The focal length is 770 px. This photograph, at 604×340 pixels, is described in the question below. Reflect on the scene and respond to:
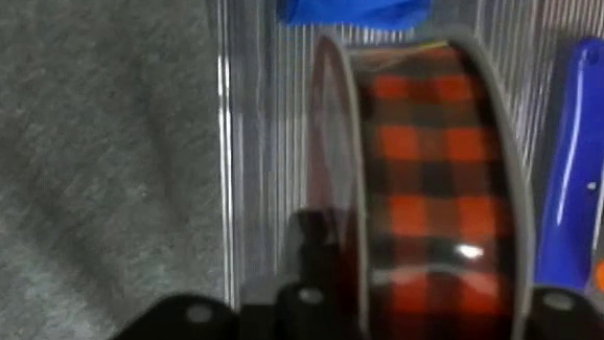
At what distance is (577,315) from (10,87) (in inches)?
7.01

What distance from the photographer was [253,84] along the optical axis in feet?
0.90

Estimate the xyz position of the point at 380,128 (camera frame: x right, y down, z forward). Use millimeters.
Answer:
(14, -7, 136)

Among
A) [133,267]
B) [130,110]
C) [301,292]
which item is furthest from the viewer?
[133,267]

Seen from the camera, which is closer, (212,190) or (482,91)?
(482,91)

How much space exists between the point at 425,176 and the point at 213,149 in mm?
154

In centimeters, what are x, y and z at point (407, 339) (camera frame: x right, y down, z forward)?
(1.7, 2.8, 12.8)

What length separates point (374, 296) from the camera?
12.7cm

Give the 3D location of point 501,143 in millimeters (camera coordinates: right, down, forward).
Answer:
(34, -4, 135)

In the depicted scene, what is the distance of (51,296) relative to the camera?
0.26 m

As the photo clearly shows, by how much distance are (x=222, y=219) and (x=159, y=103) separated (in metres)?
0.05

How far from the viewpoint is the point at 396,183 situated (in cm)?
13.0

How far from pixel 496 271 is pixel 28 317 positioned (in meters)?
0.19

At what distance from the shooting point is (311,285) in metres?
0.13

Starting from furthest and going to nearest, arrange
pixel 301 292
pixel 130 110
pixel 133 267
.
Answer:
1. pixel 133 267
2. pixel 130 110
3. pixel 301 292

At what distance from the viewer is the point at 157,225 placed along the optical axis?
274 millimetres

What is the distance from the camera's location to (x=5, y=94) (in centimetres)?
23.2

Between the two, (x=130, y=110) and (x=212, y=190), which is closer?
(x=130, y=110)

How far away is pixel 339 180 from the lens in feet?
0.47

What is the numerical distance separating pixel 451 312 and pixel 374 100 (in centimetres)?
4.0

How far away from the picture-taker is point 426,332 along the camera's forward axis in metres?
0.13

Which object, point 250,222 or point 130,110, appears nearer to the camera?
point 130,110

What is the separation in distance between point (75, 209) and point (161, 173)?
32 millimetres
